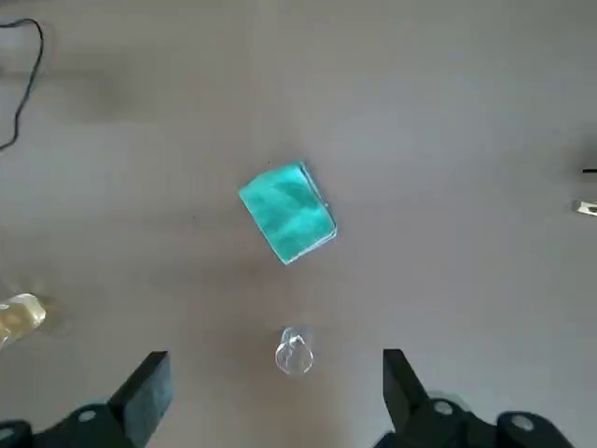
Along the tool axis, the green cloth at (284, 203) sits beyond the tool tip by 17 in.
